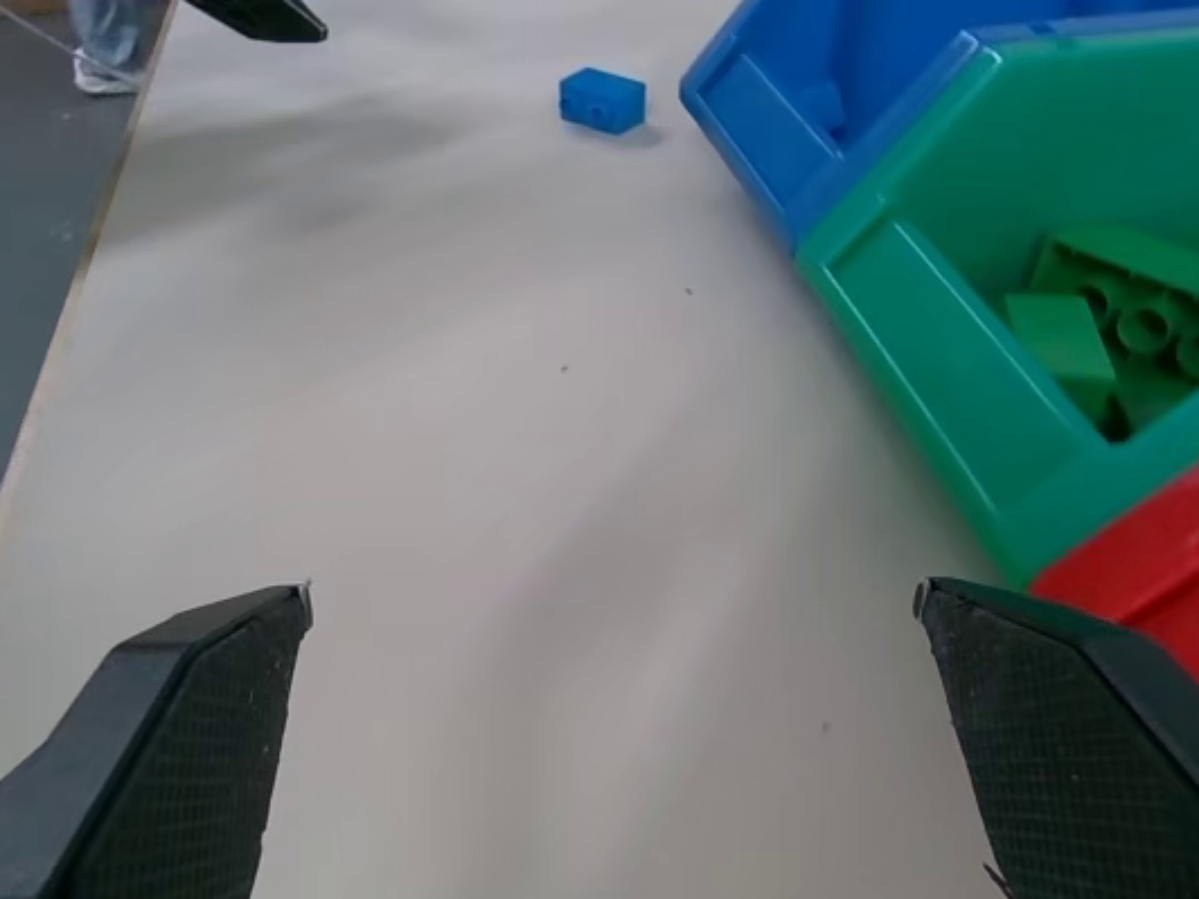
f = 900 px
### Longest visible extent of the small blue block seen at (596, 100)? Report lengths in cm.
3.5 centimetres

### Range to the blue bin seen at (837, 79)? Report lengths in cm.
32.5 centimetres

